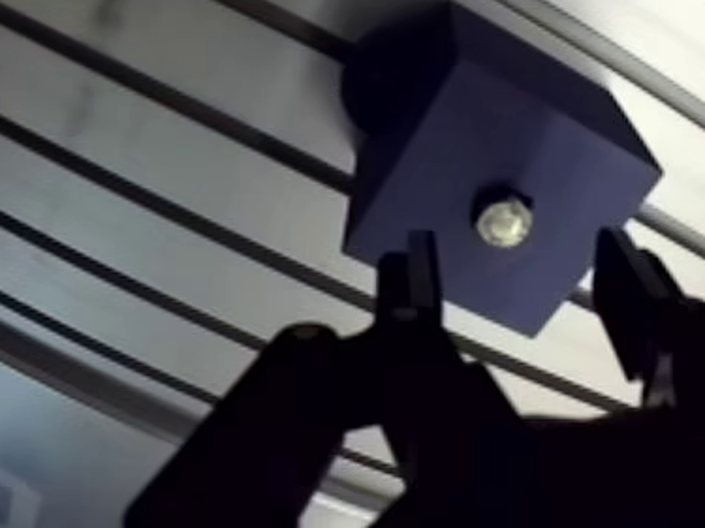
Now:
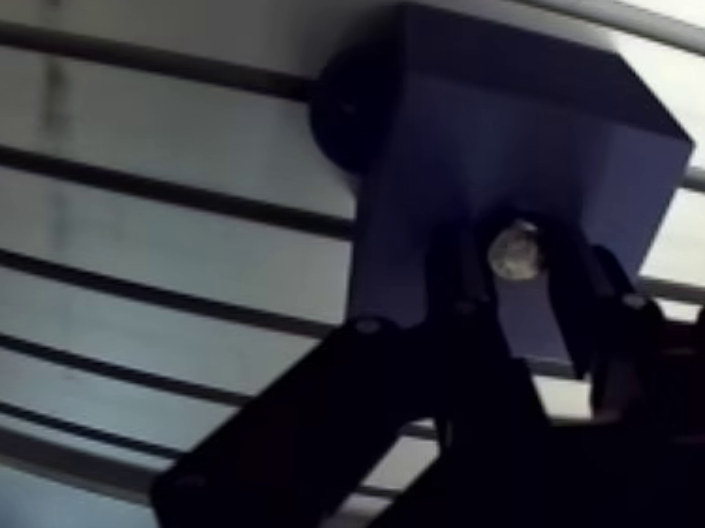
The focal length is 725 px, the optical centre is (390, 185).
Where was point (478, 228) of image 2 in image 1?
[475, 199]
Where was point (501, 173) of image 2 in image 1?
[508, 156]
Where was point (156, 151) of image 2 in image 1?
[193, 69]
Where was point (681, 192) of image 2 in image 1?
[631, 220]
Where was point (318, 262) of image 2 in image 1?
[314, 207]
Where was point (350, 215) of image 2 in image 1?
[350, 170]
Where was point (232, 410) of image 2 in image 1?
[182, 323]
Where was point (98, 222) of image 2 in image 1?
[117, 119]
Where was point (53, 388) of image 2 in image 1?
[18, 265]
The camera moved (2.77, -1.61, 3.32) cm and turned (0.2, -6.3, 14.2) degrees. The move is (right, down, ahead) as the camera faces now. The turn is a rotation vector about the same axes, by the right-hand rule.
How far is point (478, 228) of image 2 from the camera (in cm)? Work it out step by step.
In image 1: (475, 199)
Lens distortion: small
Without the rotation = (475, 199) rotated by (-0.2, 6.3, -14.2) degrees = (558, 170)
Shift in x = 558 − 478 = 80 px
Pixels from centre = 558 − 390 = 168 px
Depth = (focal length × move right − pixels from centre × move ahead) / shift = (725 × 2.77 − 168 × 3.32) / 80 = (2008.25 − 557.76) / 80 = 1450.49 / 80 = 18.1 cm
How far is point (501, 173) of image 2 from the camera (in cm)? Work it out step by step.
In image 1: (508, 156)
Lens distortion: small
Without the rotation = (508, 156) rotated by (-0.2, 6.3, -14.2) degrees = (580, 119)
Shift in x = 580 − 501 = 79 px
Pixels from centre = 580 − 390 = 190 px
Depth = (focal length × move right − pixels from centre × move ahead) / shift = (725 × 2.77 − 190 × 3.32) / 79 = (2008.25 − 630.8) / 79 = 1377.45 / 79 = 17.4 cm
